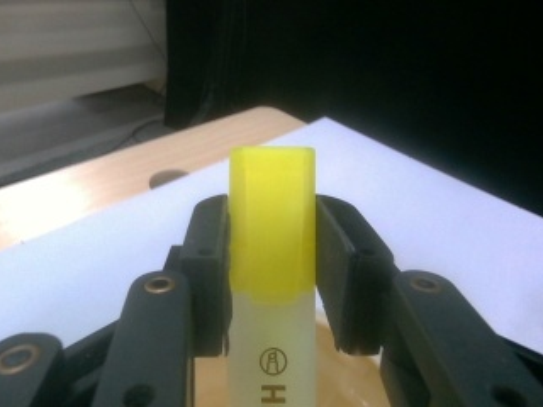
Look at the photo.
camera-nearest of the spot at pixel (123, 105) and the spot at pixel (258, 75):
the spot at pixel (258, 75)
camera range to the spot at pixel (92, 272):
24 cm
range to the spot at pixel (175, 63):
142 cm
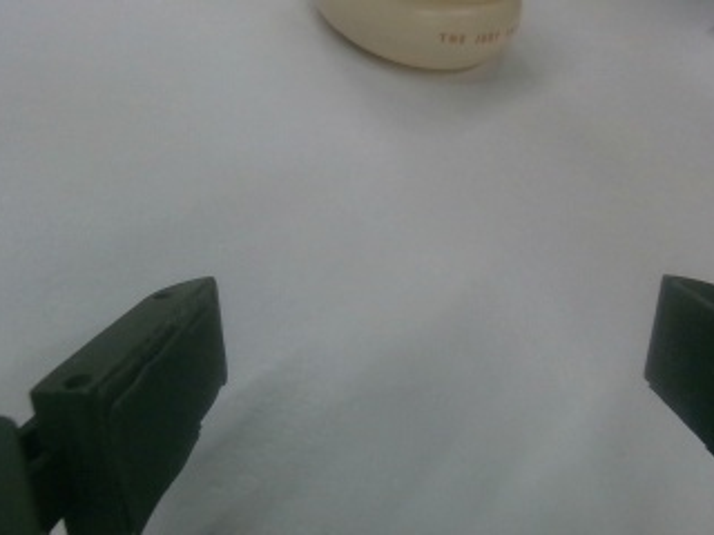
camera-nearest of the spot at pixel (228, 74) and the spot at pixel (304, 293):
the spot at pixel (304, 293)
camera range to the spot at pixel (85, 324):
12 cm
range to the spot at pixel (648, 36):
30 cm
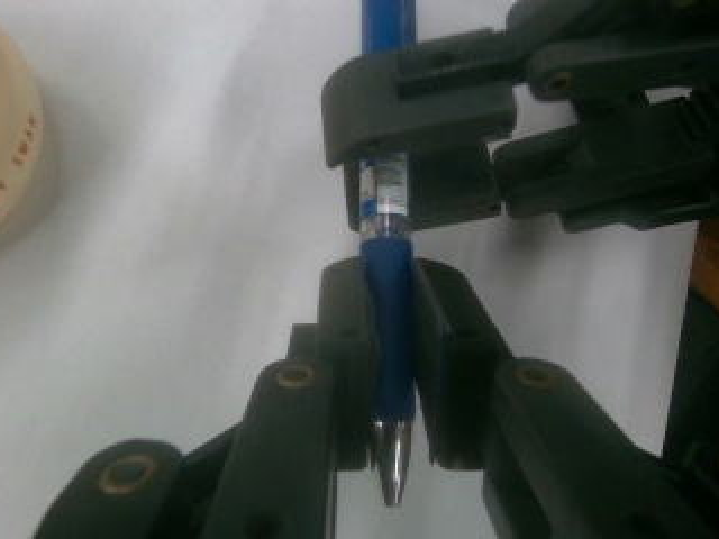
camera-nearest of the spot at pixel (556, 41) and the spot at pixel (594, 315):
the spot at pixel (556, 41)
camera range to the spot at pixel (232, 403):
15 cm
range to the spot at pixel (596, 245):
19 cm
